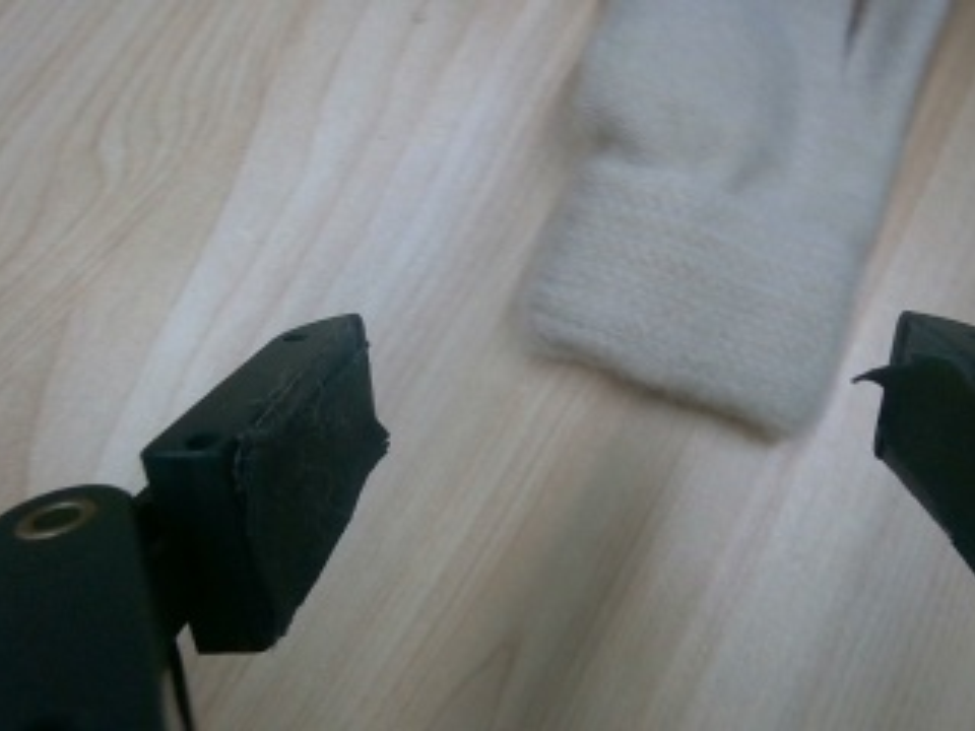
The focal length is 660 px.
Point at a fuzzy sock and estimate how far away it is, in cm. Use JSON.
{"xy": [744, 95], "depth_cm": 16.3}
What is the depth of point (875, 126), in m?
0.185
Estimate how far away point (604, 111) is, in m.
0.161
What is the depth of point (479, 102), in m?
0.186
